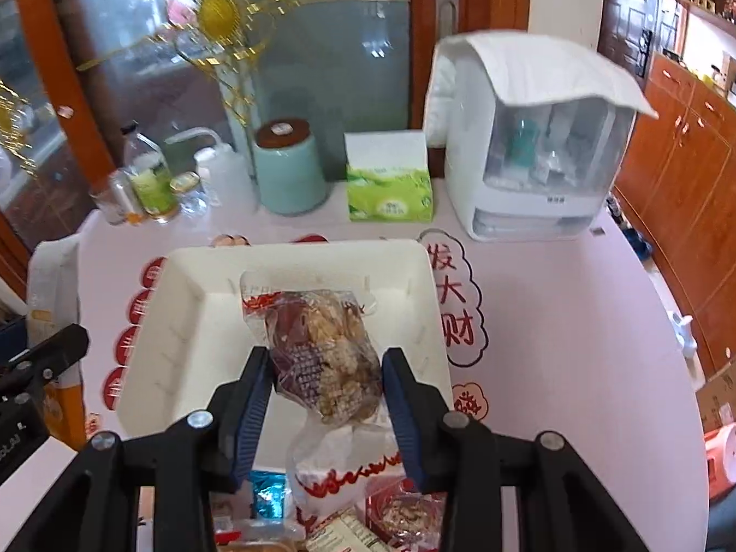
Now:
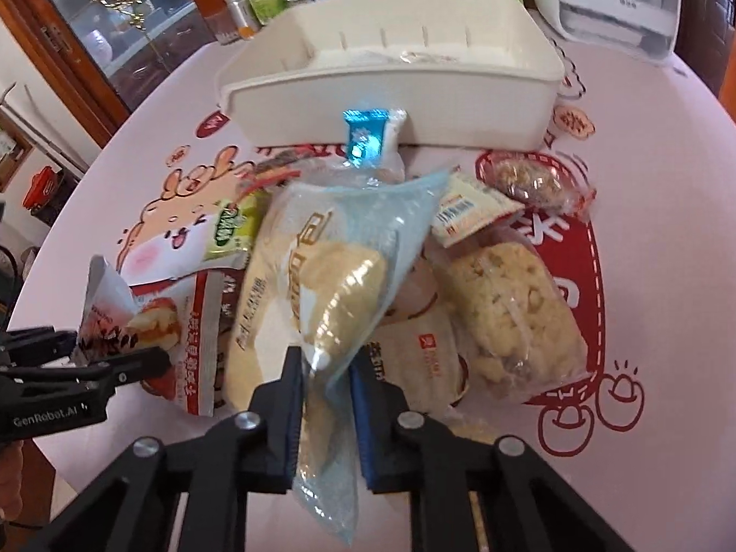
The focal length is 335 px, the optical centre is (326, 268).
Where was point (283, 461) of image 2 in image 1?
on the gripper
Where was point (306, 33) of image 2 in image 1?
[193, 276]
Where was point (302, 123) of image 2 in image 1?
hidden
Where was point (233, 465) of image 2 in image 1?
on the gripper
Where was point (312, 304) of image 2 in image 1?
out of view
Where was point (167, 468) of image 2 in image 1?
on the gripper
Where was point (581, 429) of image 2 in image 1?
out of view
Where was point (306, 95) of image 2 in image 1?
hidden
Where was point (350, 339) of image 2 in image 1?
out of view
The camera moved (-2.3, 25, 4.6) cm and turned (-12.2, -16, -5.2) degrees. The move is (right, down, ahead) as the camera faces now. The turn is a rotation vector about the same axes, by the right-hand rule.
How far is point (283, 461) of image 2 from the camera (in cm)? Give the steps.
Same point in image 1: it moves with the camera, so can't triangulate
Depth ≈ 6.9 cm
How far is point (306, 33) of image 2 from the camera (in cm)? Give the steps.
Same point in image 1: (193, 276)
Lens distortion: too large to triangulate
Depth ≈ 39.7 cm
